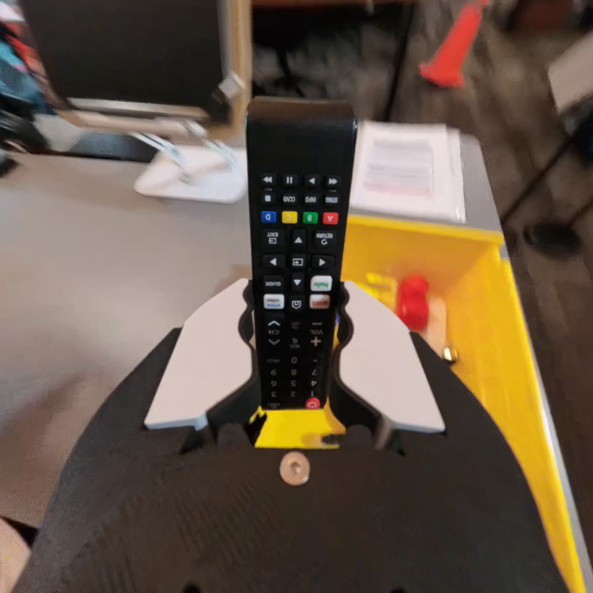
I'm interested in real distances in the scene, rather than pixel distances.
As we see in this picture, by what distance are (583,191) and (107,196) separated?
7.502 ft

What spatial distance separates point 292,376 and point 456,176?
0.53 m

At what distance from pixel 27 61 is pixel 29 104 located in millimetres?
241

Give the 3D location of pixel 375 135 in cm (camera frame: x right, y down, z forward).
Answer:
(17.9, -36.4, 56.3)

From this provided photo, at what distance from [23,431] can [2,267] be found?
0.995 ft

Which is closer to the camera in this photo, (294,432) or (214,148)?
(294,432)

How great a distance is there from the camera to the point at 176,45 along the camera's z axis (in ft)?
0.98

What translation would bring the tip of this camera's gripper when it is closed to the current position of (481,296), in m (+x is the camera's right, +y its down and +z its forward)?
(0.197, 0.008, 0.119)

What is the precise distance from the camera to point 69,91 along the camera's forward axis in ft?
1.19

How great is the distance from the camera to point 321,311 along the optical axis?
130 millimetres

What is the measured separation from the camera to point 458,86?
2217 mm

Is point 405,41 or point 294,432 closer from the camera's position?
point 294,432

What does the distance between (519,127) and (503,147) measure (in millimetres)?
329

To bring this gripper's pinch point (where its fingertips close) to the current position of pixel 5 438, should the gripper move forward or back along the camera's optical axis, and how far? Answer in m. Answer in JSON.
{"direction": "forward", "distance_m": 0.139}

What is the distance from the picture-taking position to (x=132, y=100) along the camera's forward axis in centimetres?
34.6

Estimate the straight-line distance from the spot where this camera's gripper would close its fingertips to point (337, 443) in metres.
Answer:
0.19

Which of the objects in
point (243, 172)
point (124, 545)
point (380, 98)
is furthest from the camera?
point (380, 98)

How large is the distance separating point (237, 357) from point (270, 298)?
49 millimetres

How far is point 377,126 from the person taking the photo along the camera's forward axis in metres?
0.58

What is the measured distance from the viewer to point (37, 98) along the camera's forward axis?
243.6 cm

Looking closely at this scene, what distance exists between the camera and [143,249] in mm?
422

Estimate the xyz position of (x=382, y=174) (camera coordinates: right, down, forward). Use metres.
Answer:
(0.170, -0.240, 0.490)

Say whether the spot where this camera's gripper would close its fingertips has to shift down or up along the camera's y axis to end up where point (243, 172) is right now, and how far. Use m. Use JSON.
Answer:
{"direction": "up", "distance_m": 0.247}

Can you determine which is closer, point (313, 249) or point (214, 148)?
point (313, 249)

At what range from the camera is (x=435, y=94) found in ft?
7.10

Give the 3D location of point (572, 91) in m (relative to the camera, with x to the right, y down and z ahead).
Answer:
(1.812, -1.344, 1.632)

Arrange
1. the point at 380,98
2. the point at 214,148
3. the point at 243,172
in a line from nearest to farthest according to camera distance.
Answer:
the point at 214,148, the point at 243,172, the point at 380,98
